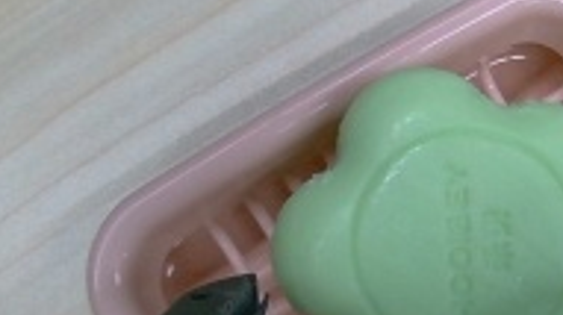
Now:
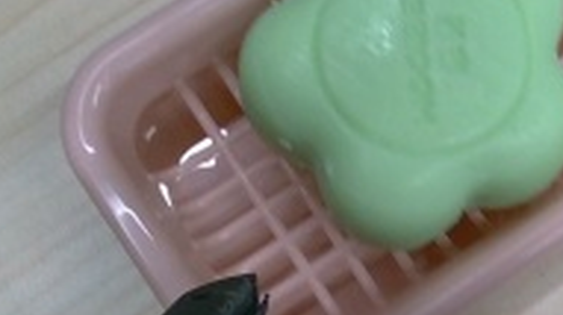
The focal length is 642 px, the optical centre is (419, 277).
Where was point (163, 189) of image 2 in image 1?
out of view
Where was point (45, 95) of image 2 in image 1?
[70, 206]
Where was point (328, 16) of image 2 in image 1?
[368, 205]
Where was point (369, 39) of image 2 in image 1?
[410, 232]
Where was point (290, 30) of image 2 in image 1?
[327, 218]
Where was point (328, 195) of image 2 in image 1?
out of view
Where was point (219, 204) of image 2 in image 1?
out of view
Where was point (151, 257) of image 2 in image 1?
out of view
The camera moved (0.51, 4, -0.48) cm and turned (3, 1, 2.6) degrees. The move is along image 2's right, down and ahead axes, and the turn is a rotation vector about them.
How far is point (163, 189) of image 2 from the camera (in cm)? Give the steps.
Same point in image 1: out of view, so can't triangulate
Depth by eye ≈ 14.5 cm
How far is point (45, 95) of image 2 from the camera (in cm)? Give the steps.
Same point in image 1: (70, 206)
Lens distortion: small
Without the rotation = (70, 206) rotated by (-3, -1, -2.6) degrees = (55, 256)
Shift in y = 256 - 95 = 161 px
Pixels from centre = 256 - 277 = -21 px
Depth = (focal length × move down - pixels from centre × move ahead) / shift = (642 × 4 - (-21) × (-0.48)) / 161 = (2568 - 10.08) / 161 = 2557.92 / 161 = 15.9 cm
